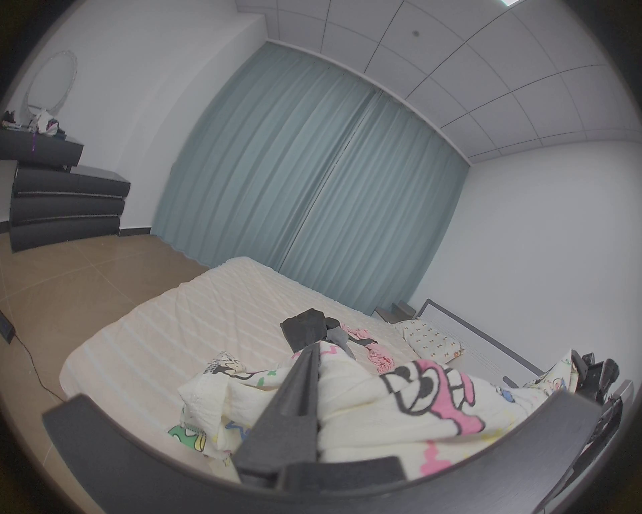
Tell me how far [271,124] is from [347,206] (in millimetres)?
1226

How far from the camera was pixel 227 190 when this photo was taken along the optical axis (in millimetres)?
1625

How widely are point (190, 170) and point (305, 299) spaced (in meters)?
1.857

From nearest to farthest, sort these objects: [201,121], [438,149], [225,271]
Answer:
1. [225,271]
2. [201,121]
3. [438,149]

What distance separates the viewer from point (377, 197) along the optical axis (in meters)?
1.815

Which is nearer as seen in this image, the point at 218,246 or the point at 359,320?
the point at 359,320

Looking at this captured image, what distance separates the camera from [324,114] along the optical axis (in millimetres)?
1575

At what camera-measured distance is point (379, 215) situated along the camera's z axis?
185.1cm

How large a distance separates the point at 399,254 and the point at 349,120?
1653mm

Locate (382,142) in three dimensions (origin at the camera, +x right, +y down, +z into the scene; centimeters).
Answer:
(70.9, -130.9, 170.0)

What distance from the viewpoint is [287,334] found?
742mm

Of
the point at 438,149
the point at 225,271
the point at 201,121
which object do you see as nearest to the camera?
the point at 225,271

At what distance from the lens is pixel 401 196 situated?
1.844 m

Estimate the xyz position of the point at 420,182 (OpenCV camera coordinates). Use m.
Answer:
(1.219, -0.900, 1.836)

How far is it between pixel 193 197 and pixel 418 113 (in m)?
2.897

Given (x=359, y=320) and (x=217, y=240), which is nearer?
(x=359, y=320)

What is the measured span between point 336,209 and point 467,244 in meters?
1.543

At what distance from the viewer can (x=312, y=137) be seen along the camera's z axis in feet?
5.297

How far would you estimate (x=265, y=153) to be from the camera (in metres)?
1.598

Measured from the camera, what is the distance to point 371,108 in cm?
160.8

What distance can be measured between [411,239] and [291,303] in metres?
1.626

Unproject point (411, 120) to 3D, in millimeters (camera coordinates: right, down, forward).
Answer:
(1156, -1720, 1679)
